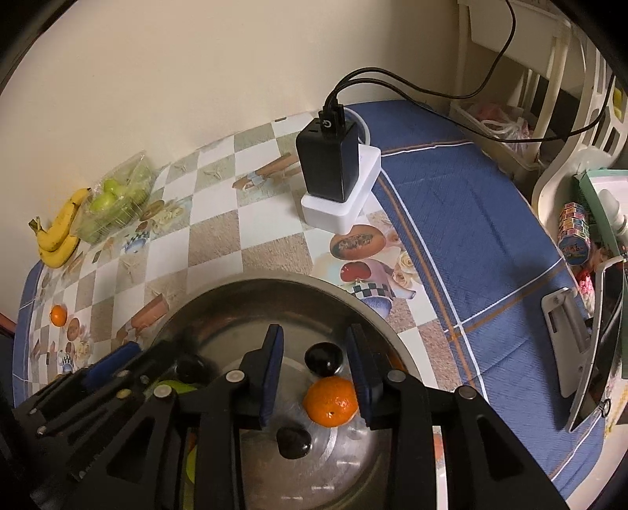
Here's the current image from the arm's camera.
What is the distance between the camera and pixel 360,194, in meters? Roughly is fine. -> 0.22
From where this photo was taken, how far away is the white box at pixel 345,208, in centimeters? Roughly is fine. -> 21
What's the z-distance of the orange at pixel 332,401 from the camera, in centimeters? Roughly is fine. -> 14
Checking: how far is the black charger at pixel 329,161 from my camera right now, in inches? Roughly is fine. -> 7
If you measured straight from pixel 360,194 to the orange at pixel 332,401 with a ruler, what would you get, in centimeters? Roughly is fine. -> 18
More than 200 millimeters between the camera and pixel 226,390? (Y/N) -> N
